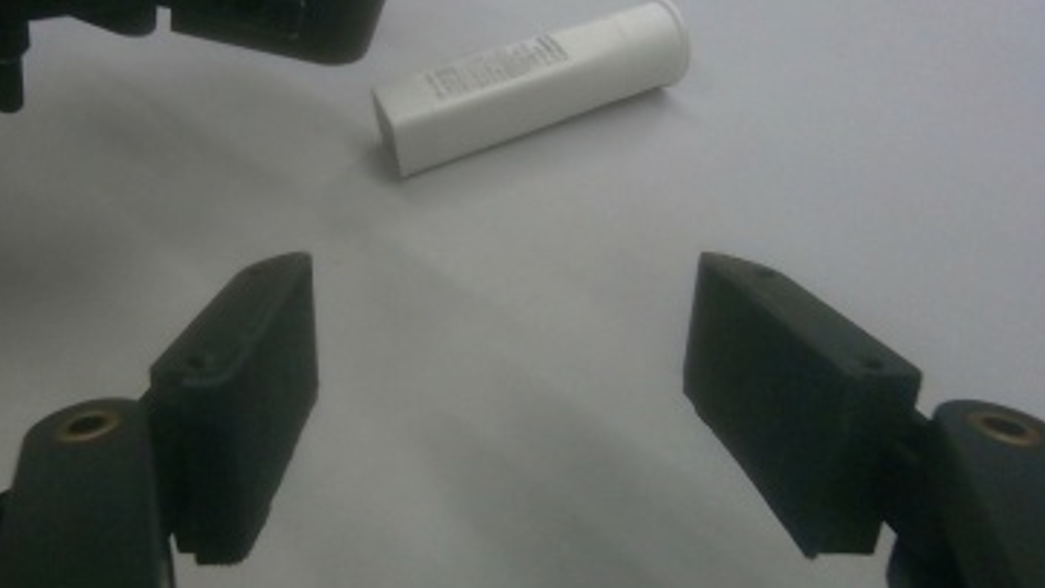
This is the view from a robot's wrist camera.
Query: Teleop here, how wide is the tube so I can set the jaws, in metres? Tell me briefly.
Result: Just about 0.024 meters.
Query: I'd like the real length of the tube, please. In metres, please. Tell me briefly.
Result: About 0.090 meters.
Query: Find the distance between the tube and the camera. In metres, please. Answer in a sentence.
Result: Its depth is about 0.169 meters.
